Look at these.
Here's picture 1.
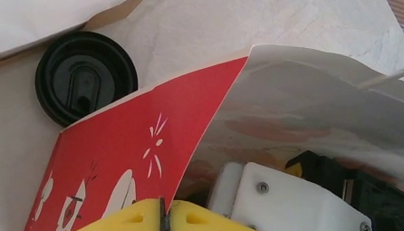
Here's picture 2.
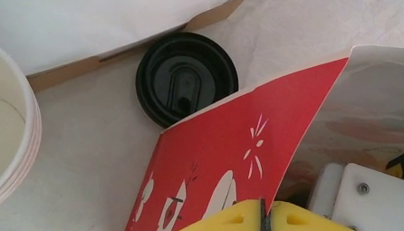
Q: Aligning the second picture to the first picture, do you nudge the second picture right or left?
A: left
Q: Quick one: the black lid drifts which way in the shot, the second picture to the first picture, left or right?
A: left
